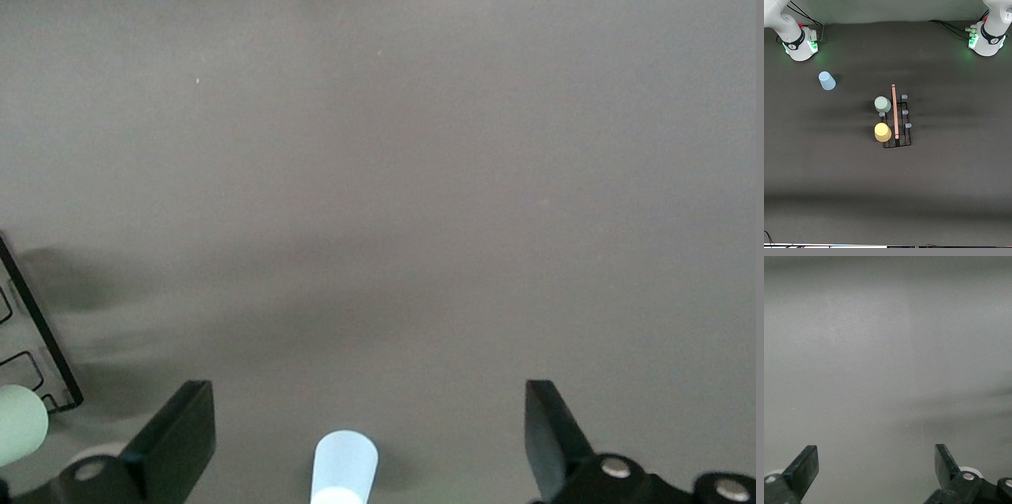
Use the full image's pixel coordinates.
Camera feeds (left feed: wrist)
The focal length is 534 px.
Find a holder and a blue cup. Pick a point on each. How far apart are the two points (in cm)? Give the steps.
Holder: at (33, 335), depth ≈ 60.9 cm
Blue cup: at (344, 481), depth ≈ 56.9 cm
Offset across the image ≈ 39.2 cm
Depth offset = 60.9 - 56.9 = 4.0 cm
Straight-line distance = √(offset across the image² + depth offset²) = √(39.2² + 4.0²) = 39.4 cm
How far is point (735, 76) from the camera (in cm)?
52.2
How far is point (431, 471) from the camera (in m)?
0.65
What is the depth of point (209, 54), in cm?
52.5
